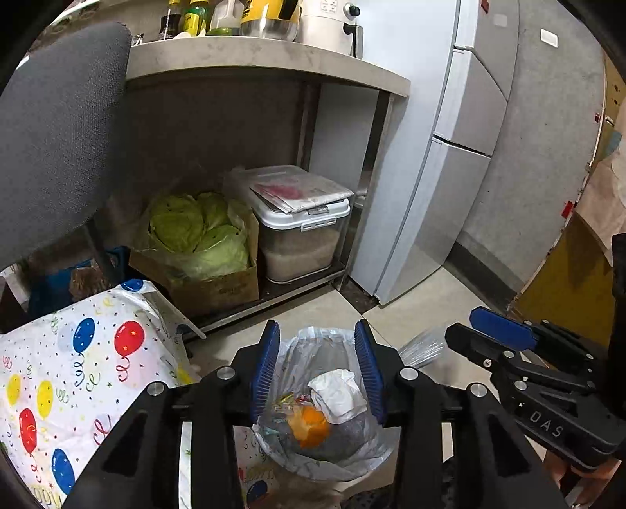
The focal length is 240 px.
Input: how far away is the surface at [230, 150] from the camera in this shot
Output: The camera is 71 cm from the surface at [230, 150].
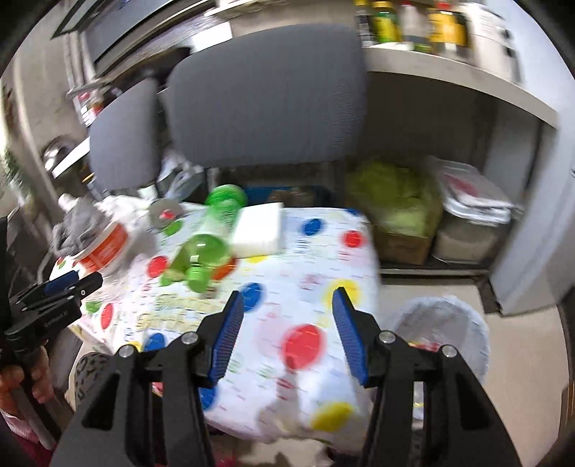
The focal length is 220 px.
Input: how far away is the surface at [395, 248] from the camera in this shot
Output: The camera is 63 cm from the surface at [395, 248].
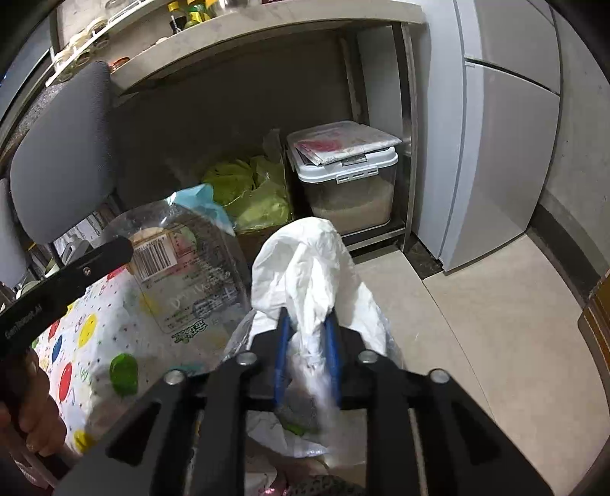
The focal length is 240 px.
Input: how far away is the surface at [495, 160] from the camera in this shot
Output: The camera is 36 cm from the surface at [495, 160].
